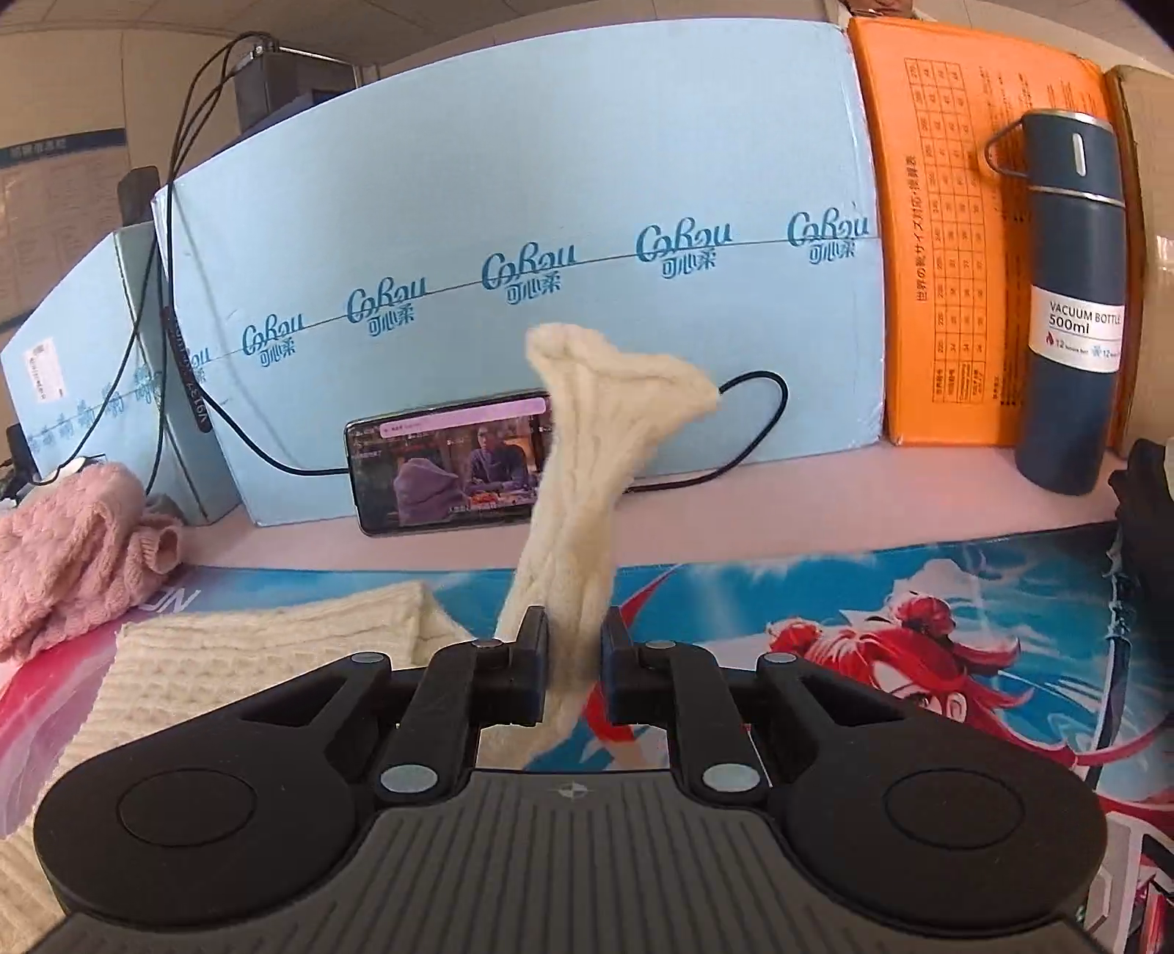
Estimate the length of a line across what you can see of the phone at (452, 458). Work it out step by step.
Real span ~ 7.5 cm
Endpoints: (444, 405), (463, 526)
Span in pixels = sqrt((463 - 444)**2 + (526 - 405)**2) = 122 px
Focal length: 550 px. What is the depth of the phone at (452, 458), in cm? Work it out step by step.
Distance = focal length * real span / span in pixels = 550 * 7.5 / 122 = 33.8 cm
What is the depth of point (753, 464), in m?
0.34
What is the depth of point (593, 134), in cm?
25.4
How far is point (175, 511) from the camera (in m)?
0.41
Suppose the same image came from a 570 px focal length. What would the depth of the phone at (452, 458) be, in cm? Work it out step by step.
Distance = focal length * real span / span in pixels = 570 * 7.5 / 122 = 35.0 cm
